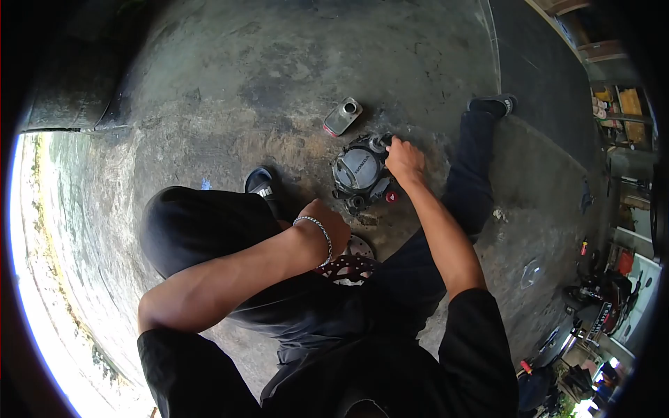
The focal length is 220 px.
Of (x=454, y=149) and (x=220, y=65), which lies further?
(x=454, y=149)

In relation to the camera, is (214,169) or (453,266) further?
(214,169)

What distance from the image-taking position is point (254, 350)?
2.544 feet

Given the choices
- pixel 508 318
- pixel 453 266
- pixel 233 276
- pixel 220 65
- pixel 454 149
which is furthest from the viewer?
pixel 508 318

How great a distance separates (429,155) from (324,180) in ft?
1.24

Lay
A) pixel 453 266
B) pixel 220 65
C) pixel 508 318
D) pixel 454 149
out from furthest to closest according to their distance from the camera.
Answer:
pixel 508 318
pixel 454 149
pixel 220 65
pixel 453 266

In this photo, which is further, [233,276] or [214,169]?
[214,169]

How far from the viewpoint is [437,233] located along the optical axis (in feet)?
1.16

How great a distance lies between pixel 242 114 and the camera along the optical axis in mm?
585

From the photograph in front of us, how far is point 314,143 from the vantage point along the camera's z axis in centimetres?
63.6

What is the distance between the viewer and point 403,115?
0.65 m

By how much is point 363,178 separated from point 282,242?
40.3 centimetres

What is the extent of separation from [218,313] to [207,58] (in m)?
0.79

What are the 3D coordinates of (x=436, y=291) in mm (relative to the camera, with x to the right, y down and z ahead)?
(228, 189, 447)

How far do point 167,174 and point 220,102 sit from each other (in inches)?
12.53

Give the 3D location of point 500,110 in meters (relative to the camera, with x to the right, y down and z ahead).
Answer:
(0.600, -0.380, 0.569)

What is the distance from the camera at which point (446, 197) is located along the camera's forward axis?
0.53m

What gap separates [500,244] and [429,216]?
73.8cm

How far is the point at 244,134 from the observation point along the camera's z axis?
60.2 cm

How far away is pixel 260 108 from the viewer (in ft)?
1.93

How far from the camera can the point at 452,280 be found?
0.31m

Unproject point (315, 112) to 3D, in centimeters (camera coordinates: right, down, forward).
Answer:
(-7.6, -30.9, 61.5)

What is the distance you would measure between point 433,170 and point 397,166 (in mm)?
316
